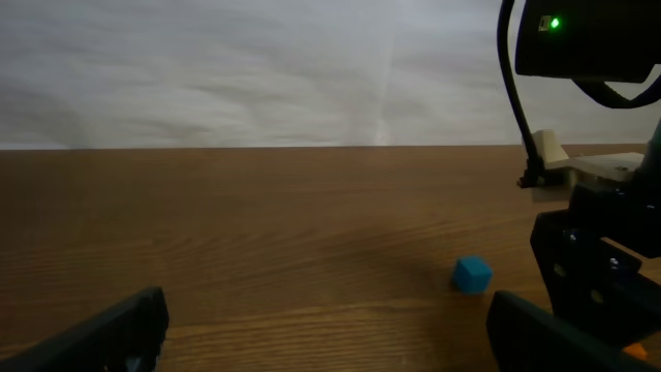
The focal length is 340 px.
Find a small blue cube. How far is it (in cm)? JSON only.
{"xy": [470, 274], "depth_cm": 34.1}
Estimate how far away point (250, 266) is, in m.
0.359
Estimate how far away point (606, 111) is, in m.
0.738
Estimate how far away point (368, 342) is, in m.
0.290
